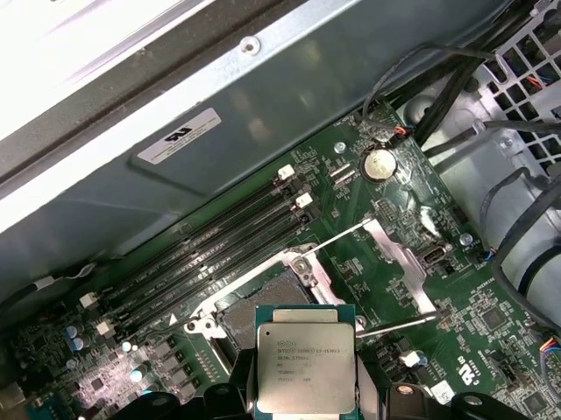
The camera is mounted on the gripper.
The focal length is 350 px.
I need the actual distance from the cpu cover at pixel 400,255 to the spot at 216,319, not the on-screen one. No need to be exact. The cpu cover at pixel 400,255 and the spot at 216,319 sit about 12 cm from each other.
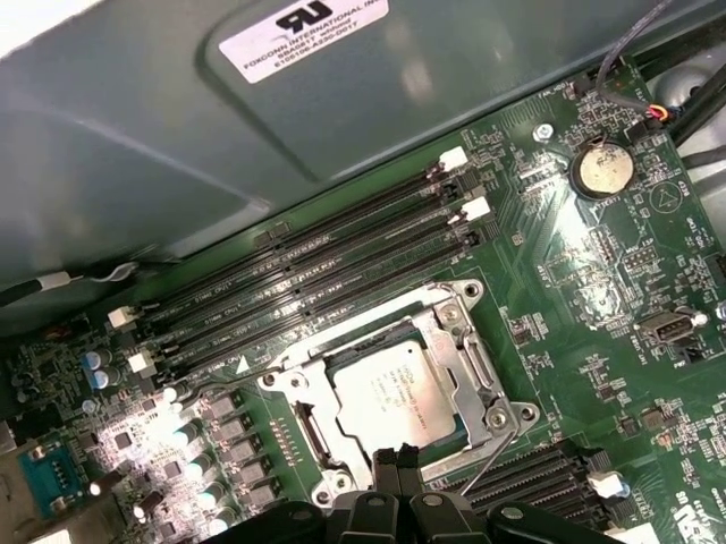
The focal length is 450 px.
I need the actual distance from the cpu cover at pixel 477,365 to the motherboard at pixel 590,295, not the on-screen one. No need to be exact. The cpu cover at pixel 477,365 and the motherboard at pixel 590,295 sit about 5 cm from each other.
